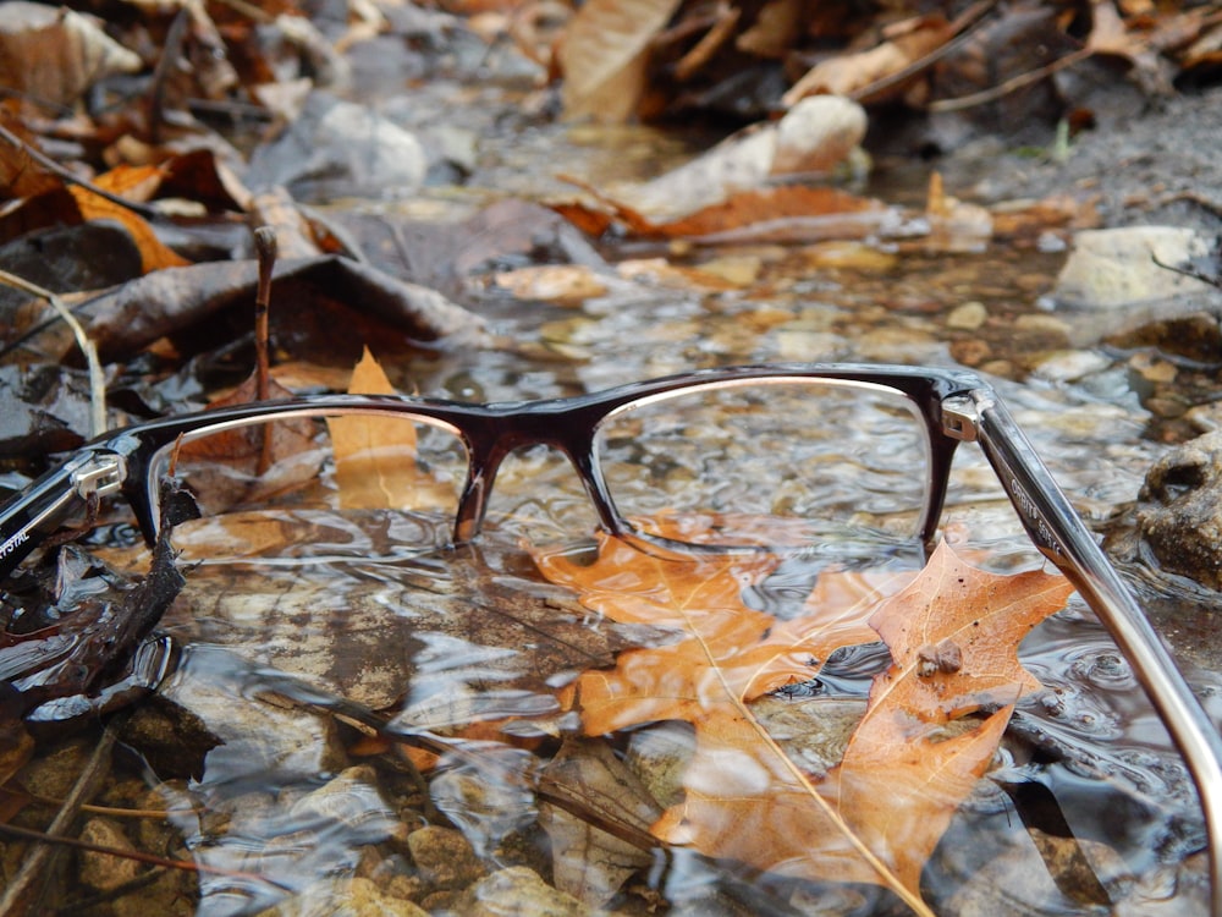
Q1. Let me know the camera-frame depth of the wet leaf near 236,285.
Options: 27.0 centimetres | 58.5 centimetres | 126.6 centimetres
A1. 27.0 centimetres

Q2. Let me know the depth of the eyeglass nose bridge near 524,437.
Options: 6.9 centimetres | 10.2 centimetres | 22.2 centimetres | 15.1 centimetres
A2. 22.2 centimetres

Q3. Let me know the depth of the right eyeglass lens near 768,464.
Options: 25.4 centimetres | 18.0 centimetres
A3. 25.4 centimetres

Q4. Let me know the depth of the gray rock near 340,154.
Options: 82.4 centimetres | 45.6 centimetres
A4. 45.6 centimetres

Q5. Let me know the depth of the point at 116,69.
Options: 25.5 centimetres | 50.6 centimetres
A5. 50.6 centimetres

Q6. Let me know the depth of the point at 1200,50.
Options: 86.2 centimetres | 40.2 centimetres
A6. 40.2 centimetres

